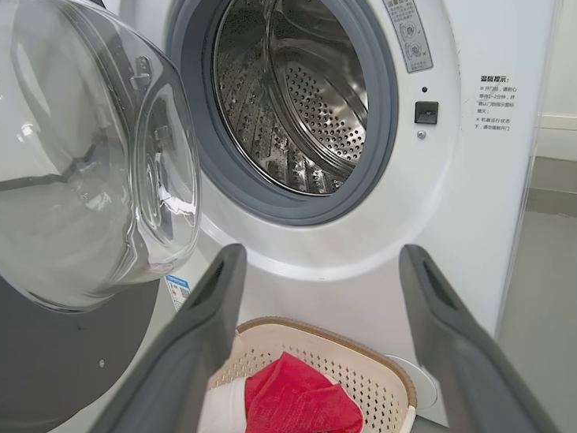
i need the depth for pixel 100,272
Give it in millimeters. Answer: Around 326 mm.
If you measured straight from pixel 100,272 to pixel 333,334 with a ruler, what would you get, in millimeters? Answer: My estimate is 333 mm.
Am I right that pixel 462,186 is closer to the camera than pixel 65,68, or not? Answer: no
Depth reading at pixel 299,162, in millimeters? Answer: Looks like 738 mm.
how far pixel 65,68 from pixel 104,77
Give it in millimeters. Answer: Roughly 36 mm.
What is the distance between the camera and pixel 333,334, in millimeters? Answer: About 550 mm from the camera.
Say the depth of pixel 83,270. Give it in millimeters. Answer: Looks like 315 mm.
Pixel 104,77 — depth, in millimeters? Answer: Pixel 104,77 sits about 328 mm away.
